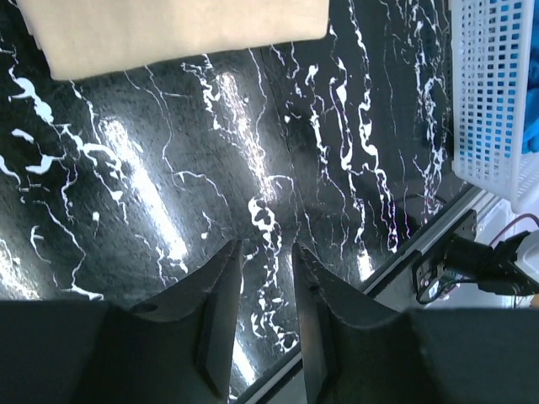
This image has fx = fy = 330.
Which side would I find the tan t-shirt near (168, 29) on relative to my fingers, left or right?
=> Going by the photo, left.
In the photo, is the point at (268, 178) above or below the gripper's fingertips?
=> The point at (268, 178) appears above the gripper's fingertips in the photo.
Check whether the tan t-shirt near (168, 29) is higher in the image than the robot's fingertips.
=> Yes.
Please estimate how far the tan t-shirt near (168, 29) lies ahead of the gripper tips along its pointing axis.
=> Something like 145 millimeters.
